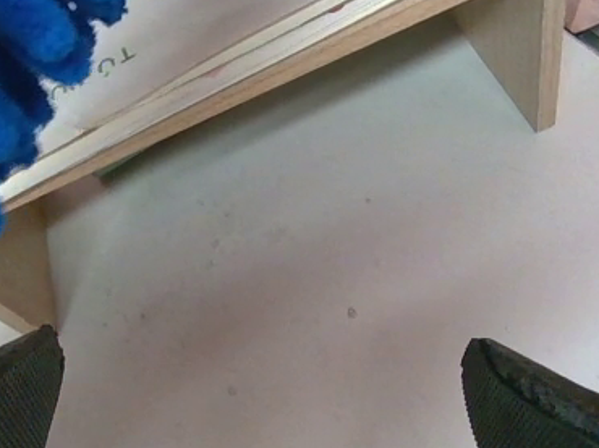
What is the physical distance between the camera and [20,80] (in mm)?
75

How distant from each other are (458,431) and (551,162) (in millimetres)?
160

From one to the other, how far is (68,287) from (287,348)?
15.9cm

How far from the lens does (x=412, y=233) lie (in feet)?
1.192

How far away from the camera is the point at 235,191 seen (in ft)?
1.353

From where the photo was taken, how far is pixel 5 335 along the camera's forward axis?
40.1 centimetres

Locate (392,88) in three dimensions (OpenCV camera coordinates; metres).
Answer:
(0.059, -0.087, 0.423)

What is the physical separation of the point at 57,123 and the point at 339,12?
130 millimetres

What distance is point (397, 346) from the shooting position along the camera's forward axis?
1.083 feet

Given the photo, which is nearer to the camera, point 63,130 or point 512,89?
point 63,130

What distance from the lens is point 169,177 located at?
435 mm

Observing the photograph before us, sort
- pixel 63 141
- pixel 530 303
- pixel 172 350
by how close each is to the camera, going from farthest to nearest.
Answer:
1. pixel 172 350
2. pixel 530 303
3. pixel 63 141

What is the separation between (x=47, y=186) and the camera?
28.7 cm

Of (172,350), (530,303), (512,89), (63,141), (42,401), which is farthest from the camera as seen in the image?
(512,89)

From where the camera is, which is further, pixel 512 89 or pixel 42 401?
pixel 512 89

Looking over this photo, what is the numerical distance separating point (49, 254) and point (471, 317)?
0.278 m

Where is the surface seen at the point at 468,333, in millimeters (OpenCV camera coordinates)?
(85, 56, 324)

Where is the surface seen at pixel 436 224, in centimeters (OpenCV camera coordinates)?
(7.6, 0.0, 36.3)

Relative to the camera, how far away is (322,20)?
276 millimetres

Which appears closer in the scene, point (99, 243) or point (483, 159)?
point (483, 159)

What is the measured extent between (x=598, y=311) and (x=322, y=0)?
0.640ft

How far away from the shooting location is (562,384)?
11.1 centimetres
